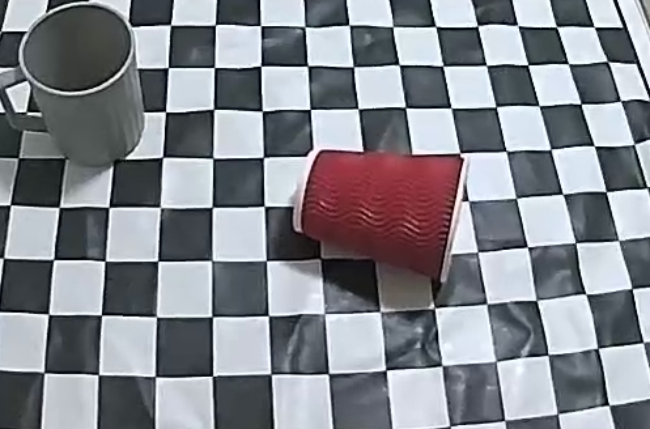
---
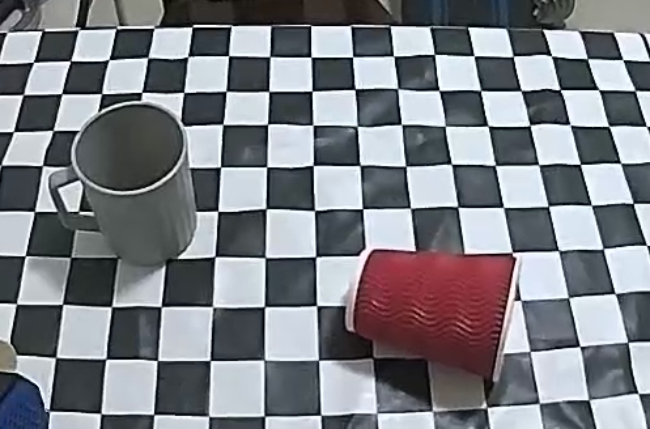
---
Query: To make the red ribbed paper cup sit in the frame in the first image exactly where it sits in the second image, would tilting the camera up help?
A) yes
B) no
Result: A
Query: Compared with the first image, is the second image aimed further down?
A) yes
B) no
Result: B
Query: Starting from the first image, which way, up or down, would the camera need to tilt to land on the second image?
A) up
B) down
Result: A
